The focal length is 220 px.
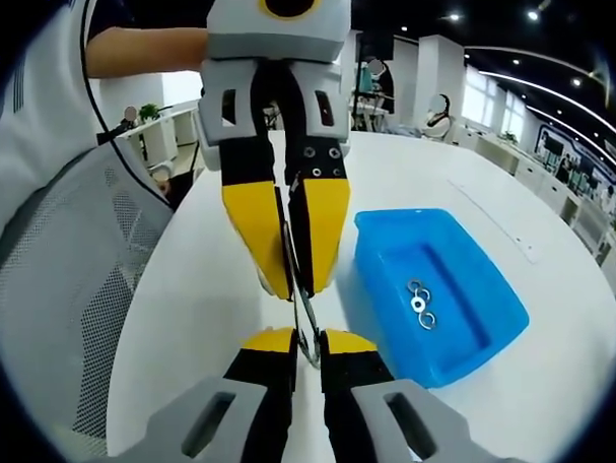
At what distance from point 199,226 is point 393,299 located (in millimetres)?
249

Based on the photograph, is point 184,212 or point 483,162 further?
point 483,162

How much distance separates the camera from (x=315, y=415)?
4.15 inches

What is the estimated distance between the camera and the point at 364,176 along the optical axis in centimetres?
40.6

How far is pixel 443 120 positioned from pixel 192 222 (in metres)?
2.421

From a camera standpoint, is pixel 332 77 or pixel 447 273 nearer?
pixel 332 77

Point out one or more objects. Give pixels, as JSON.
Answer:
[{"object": "thin tweezers", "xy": [301, 300]}]

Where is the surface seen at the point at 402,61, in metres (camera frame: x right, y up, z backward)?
(1.888, 3.450, -3.016)

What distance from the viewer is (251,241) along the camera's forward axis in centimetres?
7.8

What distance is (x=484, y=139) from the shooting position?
76.64 inches

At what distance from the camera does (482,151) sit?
6.723 ft

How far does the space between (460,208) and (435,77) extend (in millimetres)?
4056

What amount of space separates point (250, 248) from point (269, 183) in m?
0.026

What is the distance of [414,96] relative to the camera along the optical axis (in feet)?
11.247

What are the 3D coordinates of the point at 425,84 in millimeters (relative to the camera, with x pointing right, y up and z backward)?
(2185, 2756, -2878)

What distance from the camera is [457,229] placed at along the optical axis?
195 mm

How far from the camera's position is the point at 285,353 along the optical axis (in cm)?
7.7

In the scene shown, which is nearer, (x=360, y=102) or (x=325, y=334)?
(x=325, y=334)
